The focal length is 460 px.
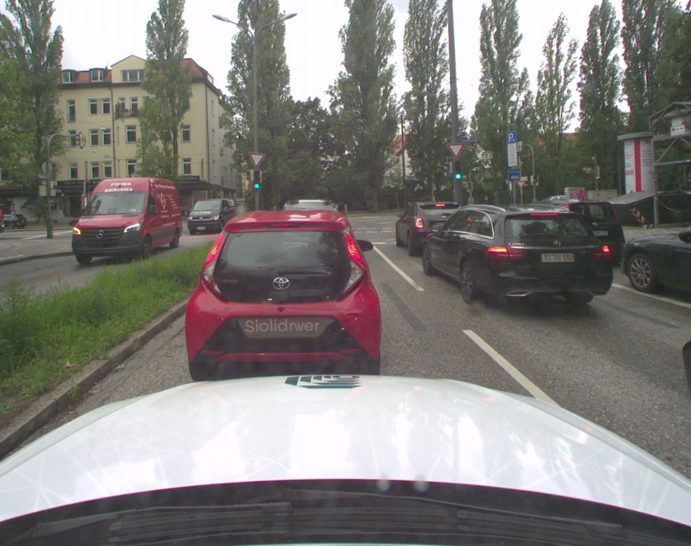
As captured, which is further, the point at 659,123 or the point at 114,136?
the point at 114,136

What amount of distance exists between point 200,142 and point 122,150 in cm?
987

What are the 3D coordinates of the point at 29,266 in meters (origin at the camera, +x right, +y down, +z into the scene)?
(-9.27, -0.17, 12.89)

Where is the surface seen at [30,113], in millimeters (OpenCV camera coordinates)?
(-34367, -17015, 45481)

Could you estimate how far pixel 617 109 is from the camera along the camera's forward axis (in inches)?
2512

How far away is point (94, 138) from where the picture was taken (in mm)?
58757

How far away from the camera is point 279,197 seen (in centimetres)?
5250

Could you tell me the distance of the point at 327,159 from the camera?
245 ft

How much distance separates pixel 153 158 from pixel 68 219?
1344cm

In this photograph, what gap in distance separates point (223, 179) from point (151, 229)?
59369 millimetres

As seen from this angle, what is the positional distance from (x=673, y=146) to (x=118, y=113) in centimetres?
5871

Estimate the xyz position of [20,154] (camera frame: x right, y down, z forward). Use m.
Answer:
(-11.92, -4.24, 15.50)

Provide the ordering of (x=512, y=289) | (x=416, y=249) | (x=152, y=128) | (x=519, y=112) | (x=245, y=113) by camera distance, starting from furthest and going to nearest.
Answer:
(x=519, y=112), (x=245, y=113), (x=152, y=128), (x=416, y=249), (x=512, y=289)

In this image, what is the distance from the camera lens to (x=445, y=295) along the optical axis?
767 centimetres

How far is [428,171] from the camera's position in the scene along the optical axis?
5780 centimetres

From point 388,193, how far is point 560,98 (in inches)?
1003

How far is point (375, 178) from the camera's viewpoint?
52109 mm

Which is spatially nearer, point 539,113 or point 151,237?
point 151,237

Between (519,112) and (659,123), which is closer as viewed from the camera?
(659,123)

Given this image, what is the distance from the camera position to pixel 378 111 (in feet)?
154

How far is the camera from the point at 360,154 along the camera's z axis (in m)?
48.2

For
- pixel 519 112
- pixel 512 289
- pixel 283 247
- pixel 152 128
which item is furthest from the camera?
pixel 519 112

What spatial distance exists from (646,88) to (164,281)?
72.0m
